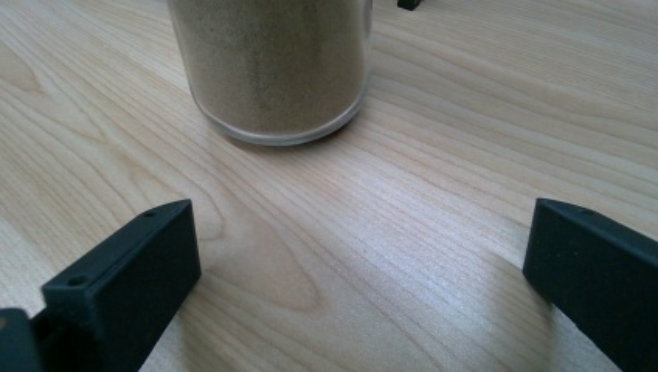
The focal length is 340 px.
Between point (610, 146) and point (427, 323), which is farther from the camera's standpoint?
point (610, 146)

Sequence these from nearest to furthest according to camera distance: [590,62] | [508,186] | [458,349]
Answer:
[458,349] < [508,186] < [590,62]

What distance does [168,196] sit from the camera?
0.135m

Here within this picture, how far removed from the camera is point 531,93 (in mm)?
168

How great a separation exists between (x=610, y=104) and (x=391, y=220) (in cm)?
12.9

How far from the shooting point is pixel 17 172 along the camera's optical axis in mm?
141

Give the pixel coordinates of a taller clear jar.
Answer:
[272,65]

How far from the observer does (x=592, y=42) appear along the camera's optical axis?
19.5 centimetres

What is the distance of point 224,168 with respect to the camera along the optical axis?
5.60 inches

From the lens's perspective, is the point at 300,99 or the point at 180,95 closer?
the point at 300,99

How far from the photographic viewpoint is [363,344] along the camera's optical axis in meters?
0.102

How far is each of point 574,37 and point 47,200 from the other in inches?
11.11

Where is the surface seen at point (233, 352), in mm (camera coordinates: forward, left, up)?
(102, 29, -51)

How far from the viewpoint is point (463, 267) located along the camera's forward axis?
0.381 feet

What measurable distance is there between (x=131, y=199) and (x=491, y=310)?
0.138 meters

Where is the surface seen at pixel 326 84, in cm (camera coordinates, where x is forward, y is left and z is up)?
(12.5, 0.1, 3.8)

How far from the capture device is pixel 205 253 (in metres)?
0.121

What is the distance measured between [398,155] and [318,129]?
0.118ft
